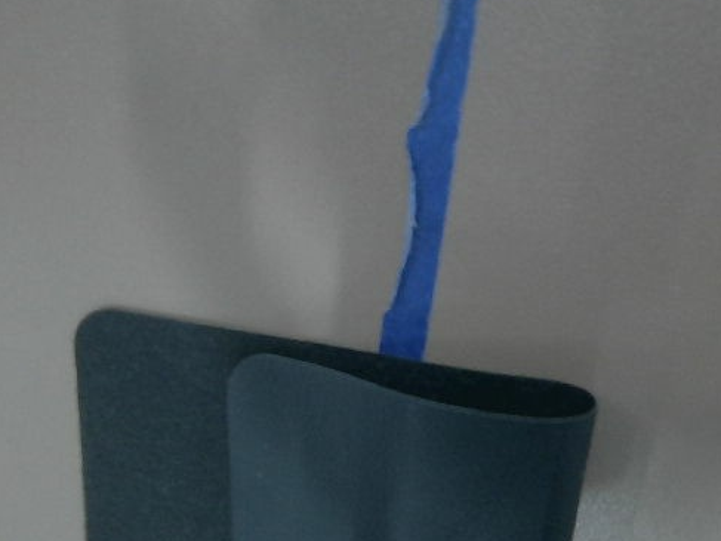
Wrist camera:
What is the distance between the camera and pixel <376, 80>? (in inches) 5.4
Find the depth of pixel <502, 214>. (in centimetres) 14.0
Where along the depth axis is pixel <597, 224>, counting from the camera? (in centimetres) 13.6
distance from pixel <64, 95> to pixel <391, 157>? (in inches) 2.9
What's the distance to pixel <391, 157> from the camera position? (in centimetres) 14.1
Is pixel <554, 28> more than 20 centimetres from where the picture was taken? no
